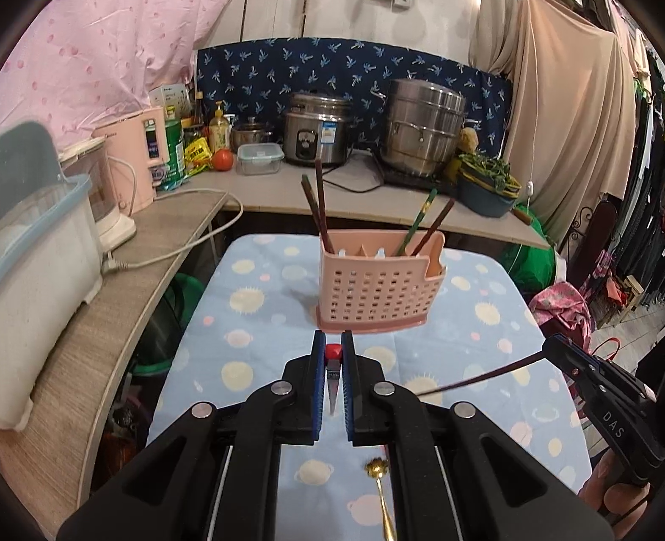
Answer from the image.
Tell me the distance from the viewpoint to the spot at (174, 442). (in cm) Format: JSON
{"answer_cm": 4.7}
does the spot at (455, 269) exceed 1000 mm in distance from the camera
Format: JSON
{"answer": false}
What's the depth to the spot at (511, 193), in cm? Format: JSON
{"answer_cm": 67.7}
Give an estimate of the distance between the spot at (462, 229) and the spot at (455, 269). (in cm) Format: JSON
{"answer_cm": 18.3}
